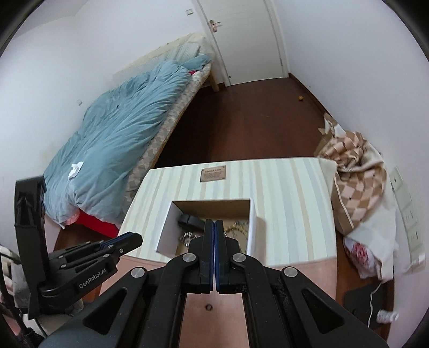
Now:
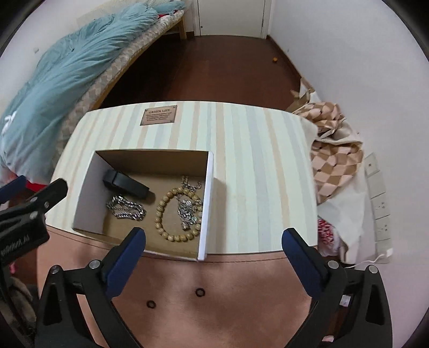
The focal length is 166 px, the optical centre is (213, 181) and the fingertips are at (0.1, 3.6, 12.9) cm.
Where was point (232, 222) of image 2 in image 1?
[270, 245]
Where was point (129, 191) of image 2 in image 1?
[199, 227]
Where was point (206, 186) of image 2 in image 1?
[250, 220]
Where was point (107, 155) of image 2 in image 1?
[179, 204]
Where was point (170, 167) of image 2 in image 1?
[226, 211]
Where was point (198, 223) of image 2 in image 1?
[246, 247]
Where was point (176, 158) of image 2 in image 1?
[229, 204]
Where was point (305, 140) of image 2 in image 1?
[323, 178]
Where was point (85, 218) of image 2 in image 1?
[164, 247]
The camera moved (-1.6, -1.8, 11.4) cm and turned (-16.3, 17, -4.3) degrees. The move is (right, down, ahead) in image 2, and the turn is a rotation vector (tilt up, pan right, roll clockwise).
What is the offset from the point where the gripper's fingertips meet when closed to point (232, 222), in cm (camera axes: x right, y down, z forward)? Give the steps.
Same point in image 1: (270, 245)
Lens distortion: too large to triangulate
Estimated depth ≈ 22.6 cm
Right of the camera = (x − centre x) × depth / focal length = (232 − 213) × 22.6 / 166 = 2.6 cm
Down from the camera = (y − centre y) × depth / focal length = (222 − 181) × 22.6 / 166 = 5.6 cm
From the fingertips = (right, down, depth) − fingertips = (2.6, 5.6, 22.6) − (0.1, 3.6, 12.9) = (2.5, 2.0, 9.7) cm
If I closed now, would that point be between the fingertips? no
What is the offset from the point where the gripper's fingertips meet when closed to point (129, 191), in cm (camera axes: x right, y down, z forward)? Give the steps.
Same point in image 1: (199, 227)
Lens distortion: too large to triangulate
Estimated depth ≈ 20.5 cm
Right of the camera ≈ -11.4 cm
Down from the camera ≈ 1.3 cm
From the fingertips = (right, down, depth) − fingertips = (-11.4, 1.3, 20.5) − (0.1, 3.6, 12.9) = (-11.5, -2.3, 7.6) cm
If I closed now, would that point be between the fingertips? no
